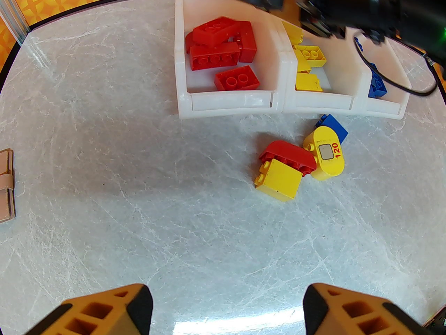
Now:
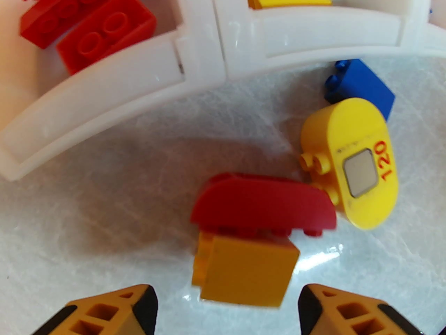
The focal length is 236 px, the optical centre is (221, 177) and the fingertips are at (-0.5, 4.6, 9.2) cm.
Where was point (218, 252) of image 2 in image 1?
[274, 164]
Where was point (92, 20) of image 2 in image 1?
[233, 72]
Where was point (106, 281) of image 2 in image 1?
[202, 188]
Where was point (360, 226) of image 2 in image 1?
[326, 172]
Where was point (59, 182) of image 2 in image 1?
[193, 133]
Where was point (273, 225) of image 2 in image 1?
[295, 160]
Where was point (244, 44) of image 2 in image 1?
[290, 100]
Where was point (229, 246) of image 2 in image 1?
[278, 163]
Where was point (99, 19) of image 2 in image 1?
[236, 73]
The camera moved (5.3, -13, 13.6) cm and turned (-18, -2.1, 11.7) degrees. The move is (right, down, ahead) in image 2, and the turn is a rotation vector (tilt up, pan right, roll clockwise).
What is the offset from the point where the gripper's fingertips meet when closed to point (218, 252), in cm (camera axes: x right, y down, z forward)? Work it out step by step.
In image 1: (274, 164)
Lens distortion: small
With the camera's turn undone = (274, 164) rotated by (18, 2.1, -11.7) degrees = (276, 73)
Disparity in y = 73 - 252 = -179 px
Pixels from centre = 73 - 177 = -104 px
Depth = (focal length × move down - pixels from centre × move ahead) / disparity = (236 × (-13) - (-104) × 13.6) / (-179) = (-3068 - (-1414.4)) / (-179) = -1653.6 / (-179) = 9.2 cm
Right of the camera ≈ -0.1 cm
Down from the camera ≈ 3.1 cm
From the fingertips = (right, down, depth) - fingertips = (-0.1, 3.1, 9.2) - (-0.5, 4.6, 9.2) = (0.4, -1.5, 0.0) cm
Between the fingers? maybe
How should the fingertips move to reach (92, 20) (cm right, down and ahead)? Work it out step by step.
In image 1: (233, 72)
Lens distortion: too large to triangulate
Depth ≈ 8.1 cm
Right of the camera ≈ -6.5 cm
Down from the camera ≈ -7.9 cm
From the fingertips = (right, down, depth) - fingertips = (-6.5, -7.9, 8.1) - (-0.5, 4.6, 9.2) = (-6.0, -12.5, -1.1) cm
Between the fingers? no
